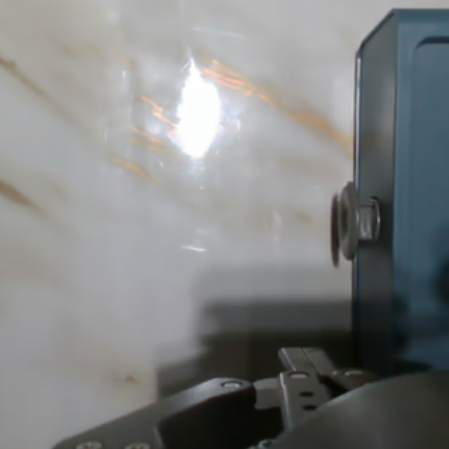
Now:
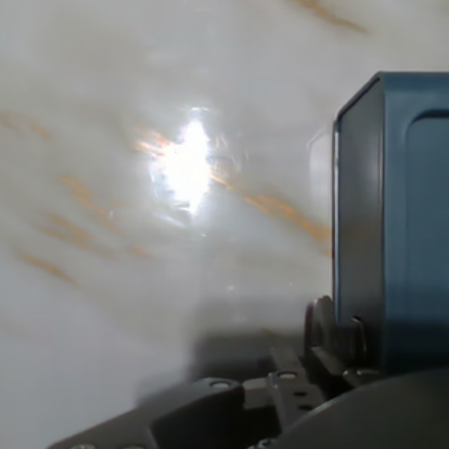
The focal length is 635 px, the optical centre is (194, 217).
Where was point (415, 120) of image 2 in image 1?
[420, 44]
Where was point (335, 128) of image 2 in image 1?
[358, 55]
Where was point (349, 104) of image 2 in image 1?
[370, 35]
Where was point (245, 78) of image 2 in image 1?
[285, 15]
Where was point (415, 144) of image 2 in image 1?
[418, 63]
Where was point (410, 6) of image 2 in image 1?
out of view
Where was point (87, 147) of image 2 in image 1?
[161, 72]
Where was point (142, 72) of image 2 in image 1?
[204, 12]
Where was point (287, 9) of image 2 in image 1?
out of view
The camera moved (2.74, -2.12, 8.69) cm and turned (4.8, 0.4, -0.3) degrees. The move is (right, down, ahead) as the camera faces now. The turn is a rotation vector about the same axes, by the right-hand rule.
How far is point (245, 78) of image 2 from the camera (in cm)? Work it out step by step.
Same point in image 1: (285, 15)
Lens distortion: small
Without the rotation = (285, 15) rotated by (-4.8, -0.4, 0.3) degrees = (279, 73)
Parallax in x = 279 − 245 = 34 px
Pixels from centre = 279 − 194 = 85 px
Depth = (focal length × move right − pixels from centre × move ahead) ÷ parallax = (635 × 2.74 − 85 × 8.69) ÷ 34 = (1739.9 − 738.65) ÷ 34 = 1001.25 ÷ 34 = 29.4 cm
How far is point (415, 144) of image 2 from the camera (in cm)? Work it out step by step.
Same point in image 1: (418, 63)
Lens distortion: small
Without the rotation = (418, 63) rotated by (-4.8, -0.4, 0.3) degrees = (410, 120)
Parallax in y = 120 − 144 = -24 px
Pixels from centre = 120 − 217 = -97 px
Depth = (focal length × move down − pixels from centre × move ahead) ÷ parallax = (635 × (-2.12) − (-97) × 8.69) ÷ (-24) = (-1346.2 − (-842.93)) ÷ (-24) = -503.27 ÷ (-24) = 21.0 cm
